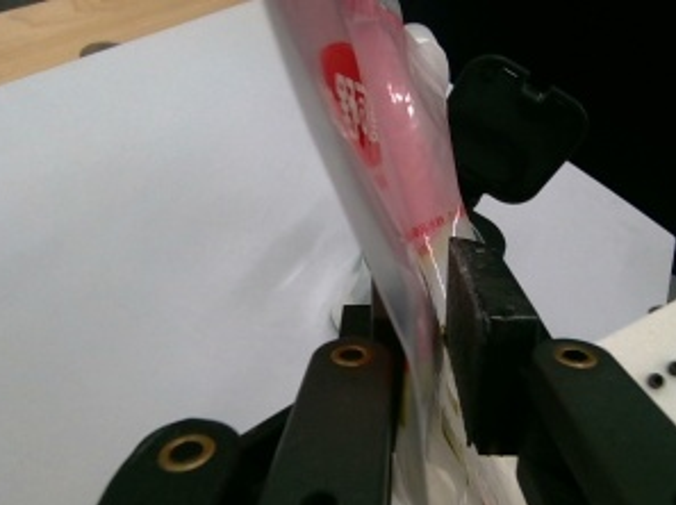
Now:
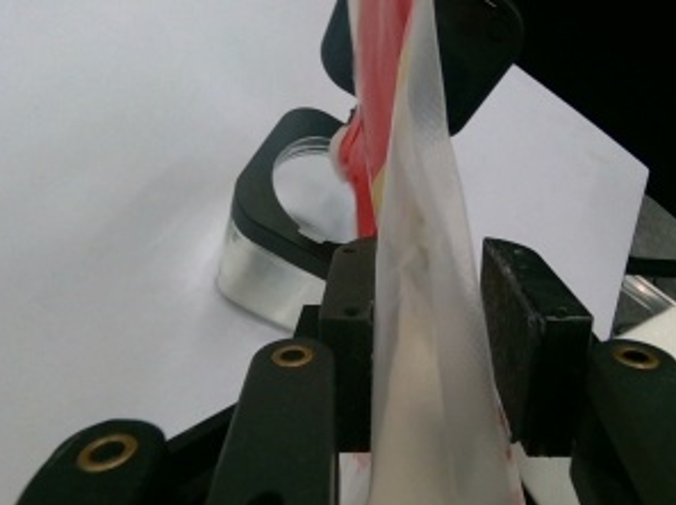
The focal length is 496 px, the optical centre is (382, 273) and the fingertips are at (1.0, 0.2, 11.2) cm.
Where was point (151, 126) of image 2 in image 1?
[272, 198]
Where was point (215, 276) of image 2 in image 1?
[328, 316]
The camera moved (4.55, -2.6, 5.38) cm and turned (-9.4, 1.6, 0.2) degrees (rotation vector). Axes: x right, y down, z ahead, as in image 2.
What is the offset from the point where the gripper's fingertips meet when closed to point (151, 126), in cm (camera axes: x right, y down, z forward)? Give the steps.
Same point in image 1: (272, 198)
Lens distortion: small
Corrected for the turn = (272, 198) rotated by (9.4, -1.6, -0.2) degrees = (252, 111)
Shift in x = 252 − 151 = 101 px
Pixels from centre = 252 − 382 = -130 px
Depth = (focal length × move right − pixels from centre × move ahead) ÷ shift = (496 × 4.55 − (-130) × 5.38) ÷ 101 = (2256.8 − (-699.4)) ÷ 101 = 2956.2 ÷ 101 = 29.3 cm
Right of the camera ≈ -13.8 cm
Down from the camera ≈ -8.8 cm
From the fingertips = (right, down, depth) − fingertips = (-13.8, -8.8, 29.3) − (1.0, 0.2, 11.2) = (-14.8, -9.0, 18.1) cm
Between the fingers? no
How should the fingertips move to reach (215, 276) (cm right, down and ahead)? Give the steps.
Same point in image 1: (328, 316)
Lens distortion: small
Corrected for the turn = (328, 316) rotated by (9.4, -1.6, -0.2) degrees = (314, 235)
Shift in x = 314 − 215 = 99 px
Pixels from centre = 314 − 382 = -68 px
Depth = (focal length × move right − pixels from centre × move ahead) ÷ shift = (496 × 4.55 − (-68) × 5.38) ÷ 99 = (2256.8 − (-365.84)) ÷ 99 = 2622.64 ÷ 99 = 26.5 cm
Right of the camera = (x − centre x) × depth ÷ focal length = (215 − 382) × 26.5 ÷ 496 = -8.9 cm
Down from the camera = (y − centre y) × depth ÷ focal length = (276 − 273) × 26.5 ÷ 496 = 0.2 cm
From the fingertips = (right, down, depth) − fingertips = (-8.9, 0.2, 26.5) − (1.0, 0.2, 11.2) = (-9.9, 0.0, 15.3) cm
Between the fingers? no
